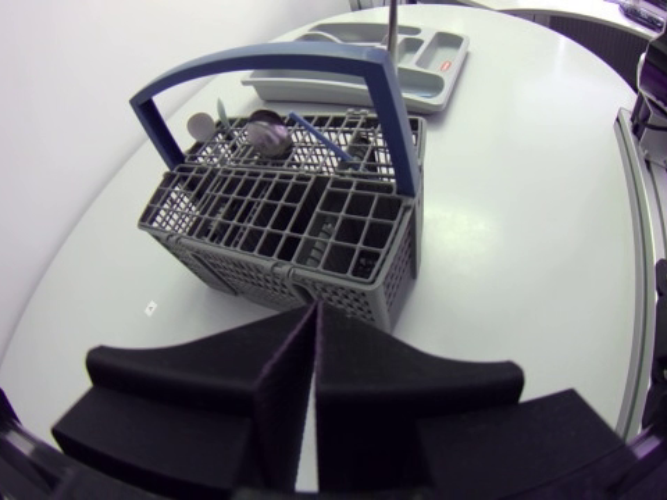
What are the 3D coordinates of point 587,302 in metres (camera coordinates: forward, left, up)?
(0.224, -0.239, -0.055)

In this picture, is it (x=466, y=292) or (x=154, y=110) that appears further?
(x=466, y=292)

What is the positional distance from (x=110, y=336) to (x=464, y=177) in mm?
490

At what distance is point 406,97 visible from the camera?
0.378m

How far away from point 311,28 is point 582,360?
0.768 metres

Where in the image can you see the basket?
[298,224]

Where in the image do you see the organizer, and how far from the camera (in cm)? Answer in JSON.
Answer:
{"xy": [320, 86], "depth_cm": 42.9}

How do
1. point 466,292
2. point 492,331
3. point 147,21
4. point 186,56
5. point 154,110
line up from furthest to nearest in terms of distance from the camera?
point 186,56 > point 147,21 > point 466,292 > point 492,331 > point 154,110

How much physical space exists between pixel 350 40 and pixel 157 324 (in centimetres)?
67.0

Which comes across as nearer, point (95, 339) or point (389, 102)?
point (389, 102)

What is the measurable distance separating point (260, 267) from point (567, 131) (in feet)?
1.449

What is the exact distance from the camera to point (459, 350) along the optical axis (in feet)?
0.792

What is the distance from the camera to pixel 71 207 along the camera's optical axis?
1.614ft

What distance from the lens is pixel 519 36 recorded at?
508mm

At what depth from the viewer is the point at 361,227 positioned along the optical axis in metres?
0.189

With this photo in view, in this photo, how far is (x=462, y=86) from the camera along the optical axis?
43.0 cm

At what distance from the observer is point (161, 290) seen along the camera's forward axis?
1.146ft

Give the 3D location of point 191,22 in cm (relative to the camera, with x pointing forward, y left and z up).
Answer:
(56.9, 35.6, 55.4)

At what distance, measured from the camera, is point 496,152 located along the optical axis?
343 millimetres
